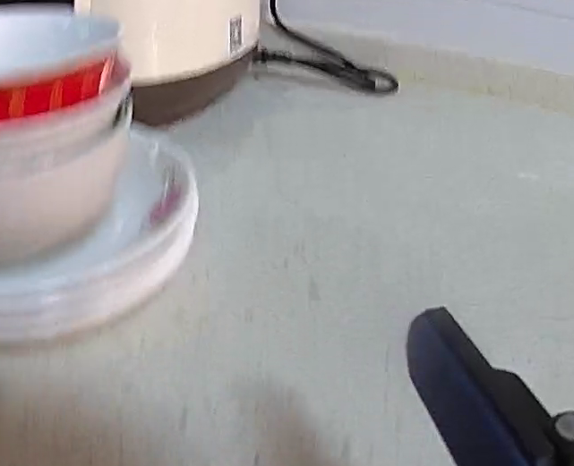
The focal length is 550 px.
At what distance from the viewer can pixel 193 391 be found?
188 millimetres

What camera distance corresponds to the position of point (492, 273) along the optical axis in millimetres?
271

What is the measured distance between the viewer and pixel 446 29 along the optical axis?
51.7 cm

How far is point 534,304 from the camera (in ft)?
0.821

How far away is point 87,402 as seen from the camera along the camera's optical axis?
0.575 feet

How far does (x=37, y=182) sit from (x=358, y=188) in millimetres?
211

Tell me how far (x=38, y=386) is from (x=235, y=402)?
70mm

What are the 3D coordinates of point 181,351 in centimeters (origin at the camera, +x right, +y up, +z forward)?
(-3.9, -4.6, 20.4)

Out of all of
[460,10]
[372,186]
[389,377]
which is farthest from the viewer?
[460,10]

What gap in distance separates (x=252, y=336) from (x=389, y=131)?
0.867 ft

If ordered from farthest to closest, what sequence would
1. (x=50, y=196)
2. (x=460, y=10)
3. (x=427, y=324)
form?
(x=460, y=10)
(x=50, y=196)
(x=427, y=324)

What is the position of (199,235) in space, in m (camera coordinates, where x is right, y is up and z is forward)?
(-0.044, -0.001, 0.276)

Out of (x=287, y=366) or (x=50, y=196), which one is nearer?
(x=50, y=196)

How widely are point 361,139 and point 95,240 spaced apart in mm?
244

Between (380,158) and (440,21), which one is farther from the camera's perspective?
(440,21)

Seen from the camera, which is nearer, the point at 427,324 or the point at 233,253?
the point at 427,324

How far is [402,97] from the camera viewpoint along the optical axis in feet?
1.691

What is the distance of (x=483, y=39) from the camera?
514 mm

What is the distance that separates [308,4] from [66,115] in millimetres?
425

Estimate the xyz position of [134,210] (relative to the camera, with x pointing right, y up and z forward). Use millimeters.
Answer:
(-69, 10, 243)

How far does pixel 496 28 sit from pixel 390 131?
0.193 meters

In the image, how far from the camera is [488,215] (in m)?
0.325

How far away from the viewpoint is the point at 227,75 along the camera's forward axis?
37.8cm
